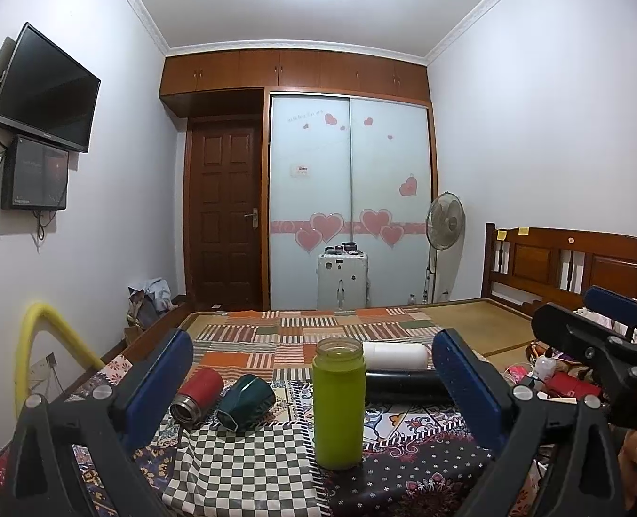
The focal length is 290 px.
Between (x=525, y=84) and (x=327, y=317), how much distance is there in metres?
1.811

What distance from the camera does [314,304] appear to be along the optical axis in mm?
2462

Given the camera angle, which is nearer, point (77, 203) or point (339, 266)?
point (77, 203)

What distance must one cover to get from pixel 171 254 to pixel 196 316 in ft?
5.013

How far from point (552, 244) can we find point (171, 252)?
3.150m

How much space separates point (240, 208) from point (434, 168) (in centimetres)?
195.4

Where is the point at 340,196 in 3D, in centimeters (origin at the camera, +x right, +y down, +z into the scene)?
(18.4, -51.8, 238.9)

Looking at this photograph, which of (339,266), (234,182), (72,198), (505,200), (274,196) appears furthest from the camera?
(234,182)

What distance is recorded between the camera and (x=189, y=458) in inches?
11.21

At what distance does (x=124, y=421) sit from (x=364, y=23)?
8.614ft

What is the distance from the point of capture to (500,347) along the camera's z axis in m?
1.013

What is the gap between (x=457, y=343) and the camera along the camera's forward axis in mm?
102

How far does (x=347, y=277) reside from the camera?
206.9cm

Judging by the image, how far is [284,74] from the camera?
2149 millimetres

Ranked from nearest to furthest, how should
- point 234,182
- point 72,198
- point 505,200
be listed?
1. point 72,198
2. point 505,200
3. point 234,182

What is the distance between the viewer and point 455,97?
1919mm

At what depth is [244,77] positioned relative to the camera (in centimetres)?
210.8

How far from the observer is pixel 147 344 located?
0.904 metres

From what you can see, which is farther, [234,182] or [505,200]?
[234,182]

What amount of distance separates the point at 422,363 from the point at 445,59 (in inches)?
100.58

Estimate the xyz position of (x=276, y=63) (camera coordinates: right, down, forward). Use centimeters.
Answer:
(-36.6, -172.0, 212.1)

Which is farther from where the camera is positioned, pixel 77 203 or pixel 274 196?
pixel 274 196

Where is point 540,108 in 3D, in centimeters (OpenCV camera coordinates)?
(123.4, -81.2, 107.8)
